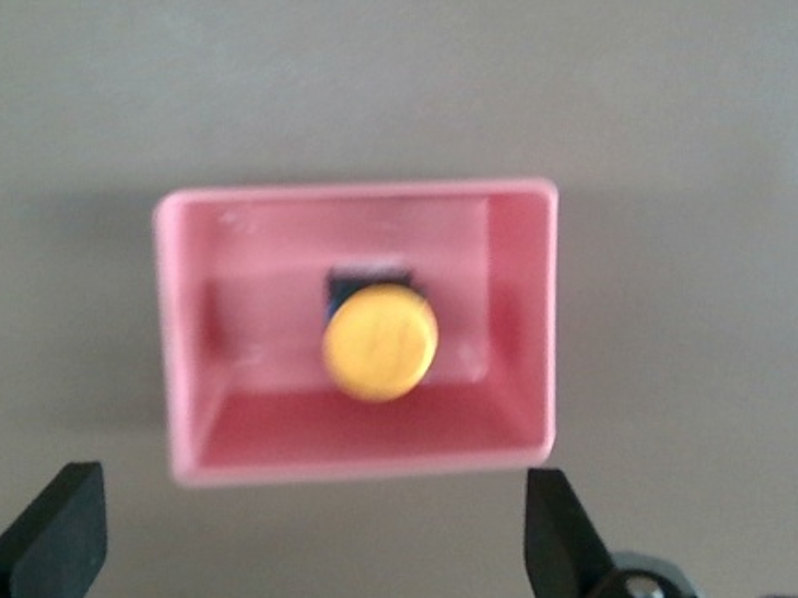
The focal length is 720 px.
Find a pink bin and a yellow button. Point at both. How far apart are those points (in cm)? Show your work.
Pink bin: at (260, 411), depth ≈ 31.9 cm
Yellow button: at (384, 334), depth ≈ 25.7 cm
Offset across the image ≈ 7.0 cm
Depth offset = 31.9 - 25.7 = 6.2 cm
Distance = √(offset across the image² + depth offset²) = √(7.0² + 6.2²) = 9.4 cm
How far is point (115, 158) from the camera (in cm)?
31.8
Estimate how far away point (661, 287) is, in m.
0.35
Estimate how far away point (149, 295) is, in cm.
32.8
